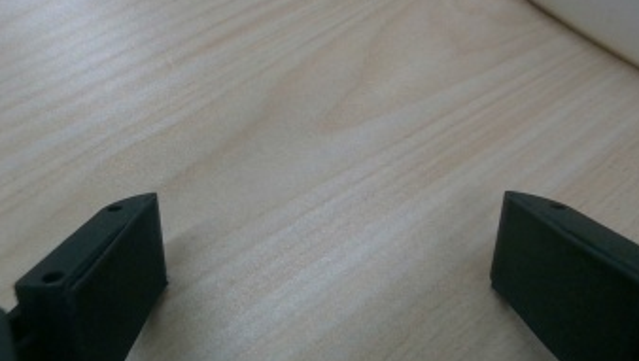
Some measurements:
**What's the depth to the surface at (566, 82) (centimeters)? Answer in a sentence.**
Relative to the camera, the surface at (566, 82) sits at a depth of 14.1 centimeters.

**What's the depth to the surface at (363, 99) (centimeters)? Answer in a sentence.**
Relative to the camera, the surface at (363, 99) sits at a depth of 13.3 centimeters.

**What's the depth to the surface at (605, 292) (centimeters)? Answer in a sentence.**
Relative to the camera, the surface at (605, 292) sits at a depth of 6.6 centimeters.

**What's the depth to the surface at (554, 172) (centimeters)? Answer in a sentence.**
Relative to the camera, the surface at (554, 172) sits at a depth of 12.3 centimeters.

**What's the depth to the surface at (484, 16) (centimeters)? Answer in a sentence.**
Relative to the camera, the surface at (484, 16) sits at a depth of 15.5 centimeters.

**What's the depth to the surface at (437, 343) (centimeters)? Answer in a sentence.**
Relative to the camera, the surface at (437, 343) sits at a depth of 9.8 centimeters.

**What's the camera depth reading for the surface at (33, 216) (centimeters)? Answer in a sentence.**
The camera sees the surface at (33, 216) at a depth of 10.7 centimeters.

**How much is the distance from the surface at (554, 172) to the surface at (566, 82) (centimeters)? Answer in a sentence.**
Between the surface at (554, 172) and the surface at (566, 82), the distance is 3.8 centimeters.

